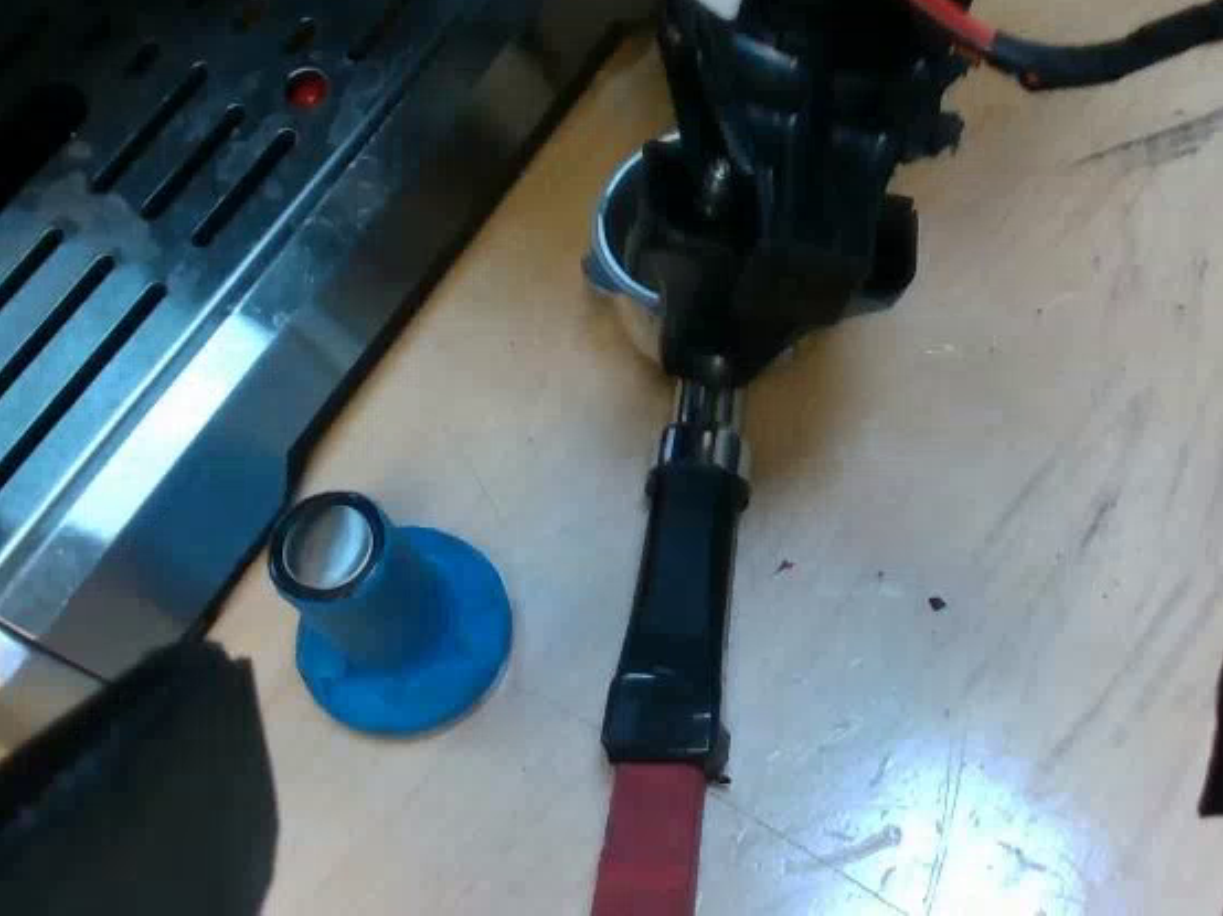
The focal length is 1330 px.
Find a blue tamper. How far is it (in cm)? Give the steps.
Location: (394, 619)
Edge pixels: (296, 635), (500, 576)
Size in pixels = √((500 − 296)² + (635 − 576)²) = 212 px
True size ≈ 4.9 cm
Distance = focal length × true size ÷ size in pixels = 1330 × 4.9 ÷ 212 = 30.7 cm
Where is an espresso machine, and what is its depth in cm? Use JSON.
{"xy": [195, 190], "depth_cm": 32.1}
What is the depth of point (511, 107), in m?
0.355
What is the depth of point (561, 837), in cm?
31.2
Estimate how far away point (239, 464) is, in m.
0.315
